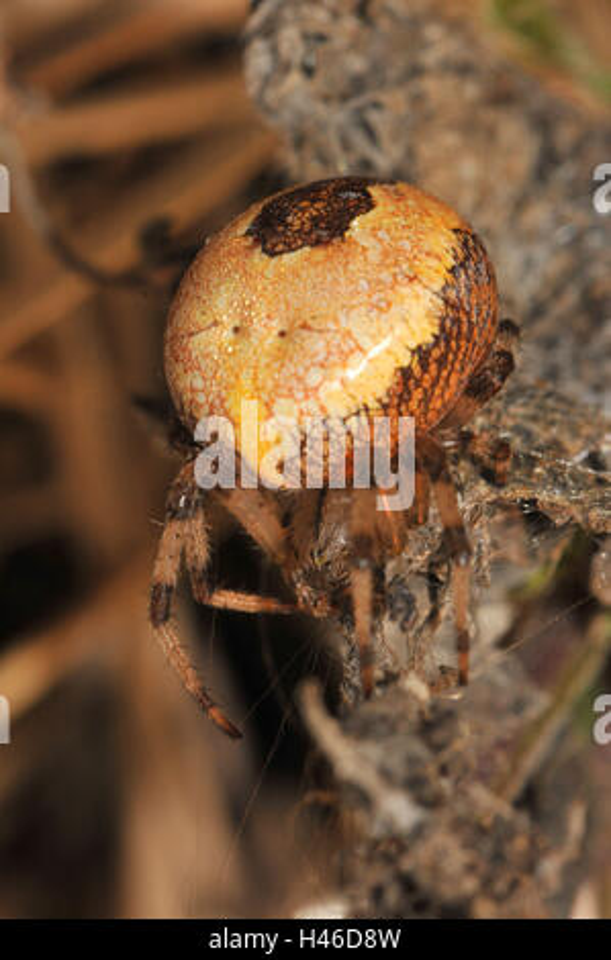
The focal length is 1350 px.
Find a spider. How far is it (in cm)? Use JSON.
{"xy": [342, 360], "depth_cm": 5.0}
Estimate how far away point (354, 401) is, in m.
0.05
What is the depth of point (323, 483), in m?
0.05
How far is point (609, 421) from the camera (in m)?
0.07
